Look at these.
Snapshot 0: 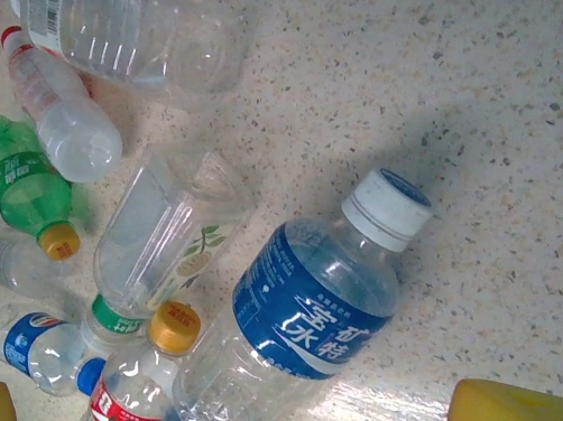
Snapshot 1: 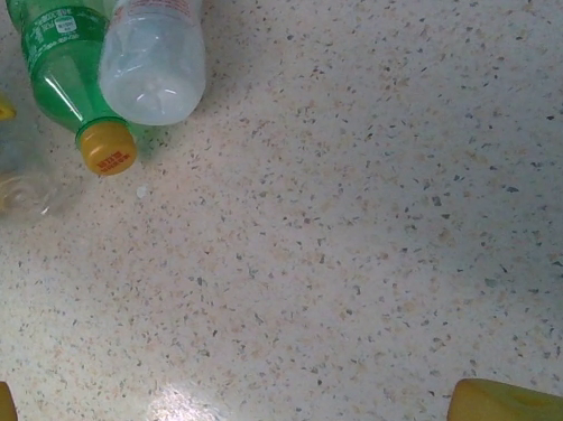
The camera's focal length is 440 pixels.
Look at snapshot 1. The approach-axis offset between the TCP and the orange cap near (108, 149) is 16.6 centimetres.
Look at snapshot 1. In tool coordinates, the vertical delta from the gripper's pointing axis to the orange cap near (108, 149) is 1.2 centimetres up.
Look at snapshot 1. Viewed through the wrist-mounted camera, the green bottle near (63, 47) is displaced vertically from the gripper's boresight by 6.2 centimetres up.
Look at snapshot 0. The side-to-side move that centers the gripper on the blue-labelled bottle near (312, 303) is 3.3 centimetres to the right.
